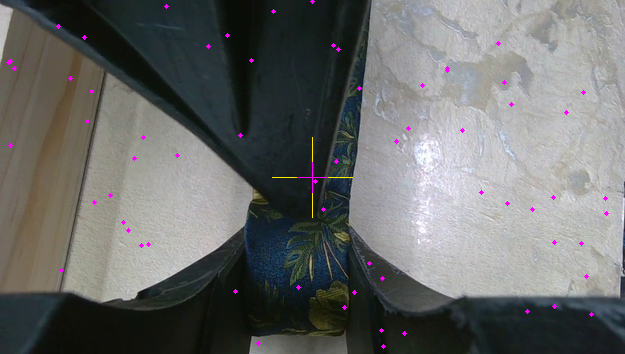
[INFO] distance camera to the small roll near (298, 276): 0.11 m
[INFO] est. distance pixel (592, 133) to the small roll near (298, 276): 0.17 m
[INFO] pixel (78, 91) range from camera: 0.15 m
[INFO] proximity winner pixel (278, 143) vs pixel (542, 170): pixel (278, 143)
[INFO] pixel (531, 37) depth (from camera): 0.17 m
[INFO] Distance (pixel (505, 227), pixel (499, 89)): 0.07 m
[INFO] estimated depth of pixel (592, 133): 0.16 m
